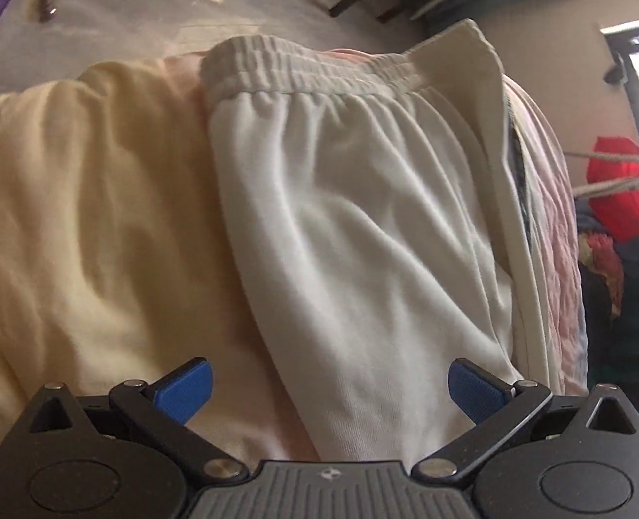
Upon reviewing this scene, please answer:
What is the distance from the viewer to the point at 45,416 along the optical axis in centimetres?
7.1

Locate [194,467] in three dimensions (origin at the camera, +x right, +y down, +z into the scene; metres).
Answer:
(-0.025, 0.040, 0.060)

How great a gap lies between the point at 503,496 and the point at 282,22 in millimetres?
1552

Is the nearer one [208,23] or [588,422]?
[588,422]

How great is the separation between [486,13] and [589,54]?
0.56 metres

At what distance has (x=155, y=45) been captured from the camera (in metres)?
0.92

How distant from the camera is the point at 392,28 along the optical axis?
1.70m

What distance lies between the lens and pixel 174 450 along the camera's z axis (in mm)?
65

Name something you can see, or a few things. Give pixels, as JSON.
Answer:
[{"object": "pastel bedspread", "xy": [83, 206]}, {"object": "elastic waistband", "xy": [299, 68]}]

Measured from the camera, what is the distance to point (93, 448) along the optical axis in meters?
0.06

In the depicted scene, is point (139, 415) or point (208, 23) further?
point (208, 23)

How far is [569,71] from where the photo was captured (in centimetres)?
126.7

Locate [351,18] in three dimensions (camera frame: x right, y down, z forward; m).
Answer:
(0.144, -1.165, 1.497)

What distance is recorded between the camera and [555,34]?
1238 millimetres

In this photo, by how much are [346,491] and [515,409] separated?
5.2 cm

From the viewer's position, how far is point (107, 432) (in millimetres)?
82

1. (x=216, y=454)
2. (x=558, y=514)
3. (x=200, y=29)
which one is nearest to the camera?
(x=558, y=514)

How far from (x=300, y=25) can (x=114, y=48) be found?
77.5 centimetres
